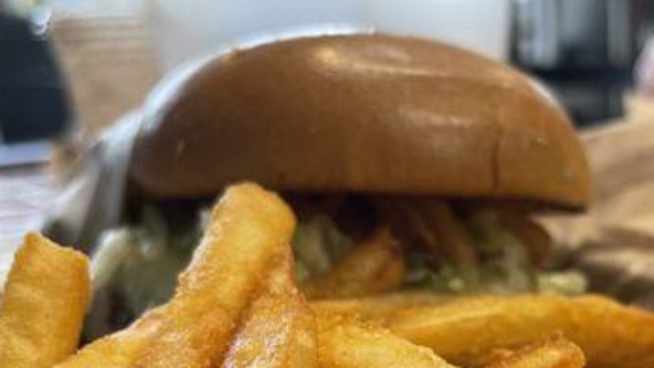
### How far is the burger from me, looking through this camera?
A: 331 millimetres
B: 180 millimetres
A

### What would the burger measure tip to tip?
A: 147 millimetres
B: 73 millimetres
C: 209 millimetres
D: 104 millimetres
D

